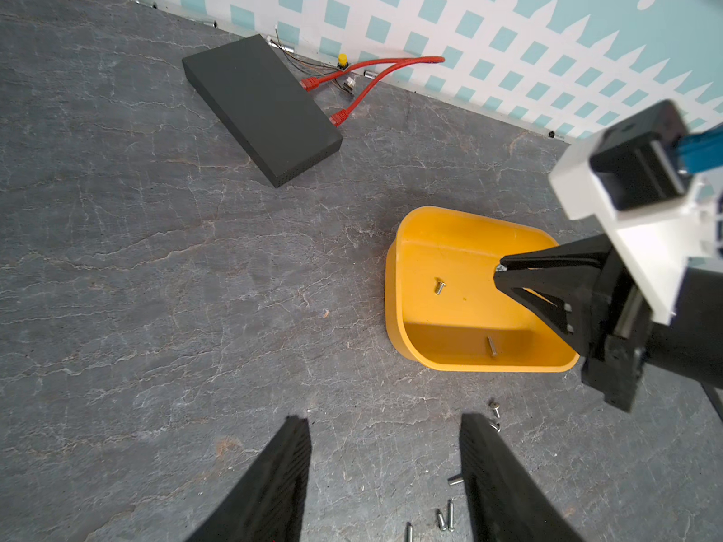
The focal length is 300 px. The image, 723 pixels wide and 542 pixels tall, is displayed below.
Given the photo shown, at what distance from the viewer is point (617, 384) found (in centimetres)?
16.8

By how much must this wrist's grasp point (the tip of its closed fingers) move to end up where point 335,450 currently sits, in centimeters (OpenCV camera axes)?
(-3.1, 11.4, 20.2)

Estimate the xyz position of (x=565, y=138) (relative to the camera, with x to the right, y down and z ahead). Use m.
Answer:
(0.418, -0.254, 0.586)

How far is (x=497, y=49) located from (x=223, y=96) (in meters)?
0.402

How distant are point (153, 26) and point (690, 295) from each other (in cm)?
54.3

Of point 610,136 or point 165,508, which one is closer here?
point 610,136

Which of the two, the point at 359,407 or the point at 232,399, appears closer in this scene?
the point at 232,399

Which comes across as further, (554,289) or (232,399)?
(232,399)

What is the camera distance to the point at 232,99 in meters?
0.337

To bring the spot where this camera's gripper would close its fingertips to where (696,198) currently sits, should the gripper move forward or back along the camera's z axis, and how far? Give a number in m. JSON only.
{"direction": "forward", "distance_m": 0.020}

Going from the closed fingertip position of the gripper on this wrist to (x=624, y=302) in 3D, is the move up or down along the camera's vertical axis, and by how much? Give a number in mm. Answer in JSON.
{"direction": "up", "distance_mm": 31}

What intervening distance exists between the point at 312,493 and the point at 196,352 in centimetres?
16.0

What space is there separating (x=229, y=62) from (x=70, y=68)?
5.95 inches

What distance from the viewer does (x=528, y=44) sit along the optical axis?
1.429 feet

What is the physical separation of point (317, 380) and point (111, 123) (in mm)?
320

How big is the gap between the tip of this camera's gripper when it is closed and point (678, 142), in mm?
158

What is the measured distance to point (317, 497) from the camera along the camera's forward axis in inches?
11.17

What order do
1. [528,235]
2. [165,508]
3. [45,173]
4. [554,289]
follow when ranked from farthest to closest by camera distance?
[528,235]
[45,173]
[165,508]
[554,289]

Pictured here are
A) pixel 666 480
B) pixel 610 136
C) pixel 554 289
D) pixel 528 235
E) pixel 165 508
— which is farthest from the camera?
pixel 666 480

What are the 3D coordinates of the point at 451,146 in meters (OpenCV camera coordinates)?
(0.141, -0.182, 0.457)

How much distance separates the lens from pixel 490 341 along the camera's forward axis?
377 millimetres

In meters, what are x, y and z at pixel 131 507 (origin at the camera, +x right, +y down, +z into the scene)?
(-0.175, 0.169, 0.248)

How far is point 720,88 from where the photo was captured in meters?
0.499

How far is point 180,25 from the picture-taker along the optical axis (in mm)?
372

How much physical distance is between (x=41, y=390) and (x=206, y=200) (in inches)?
7.55

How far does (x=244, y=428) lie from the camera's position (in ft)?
0.926

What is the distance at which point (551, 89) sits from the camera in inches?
19.92
